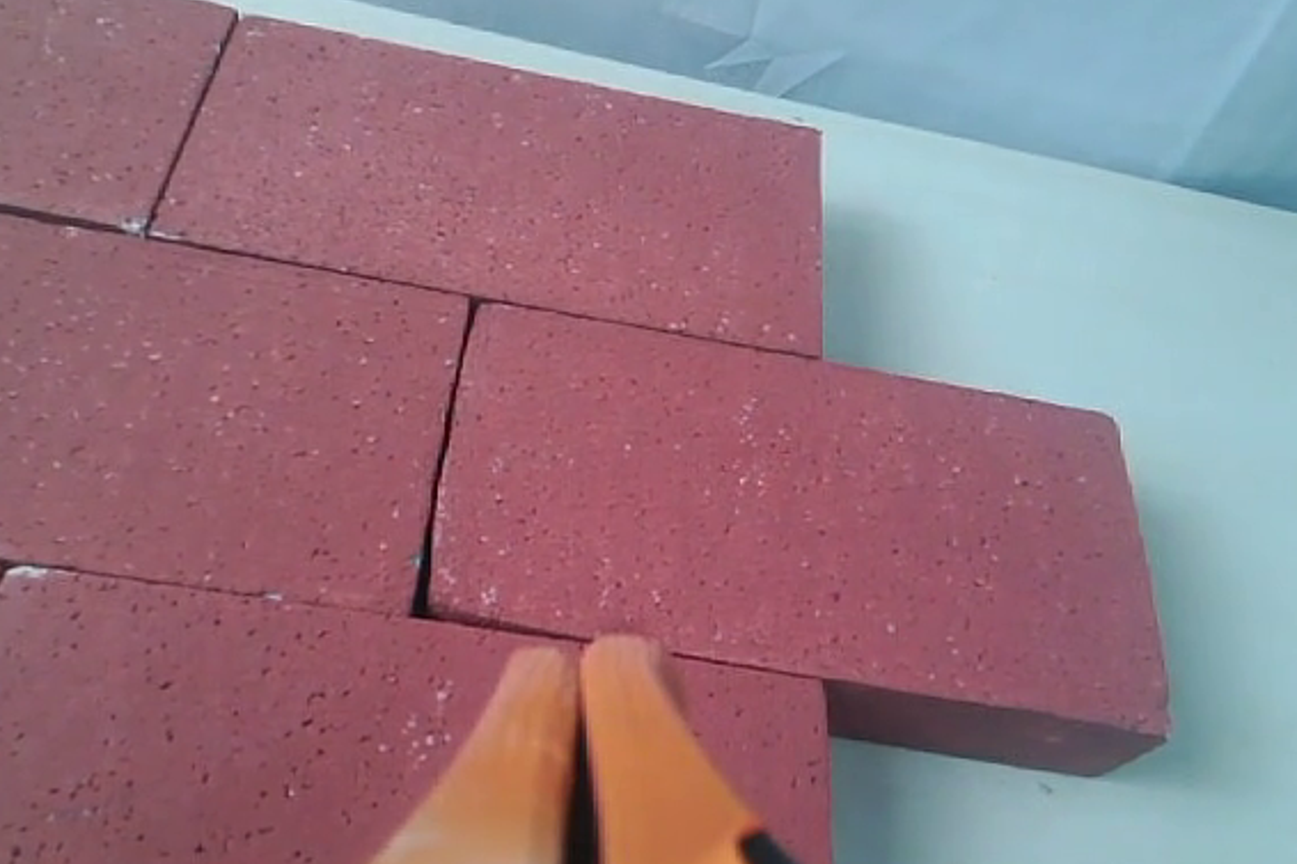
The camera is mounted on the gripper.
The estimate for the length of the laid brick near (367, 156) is 23 centimeters.
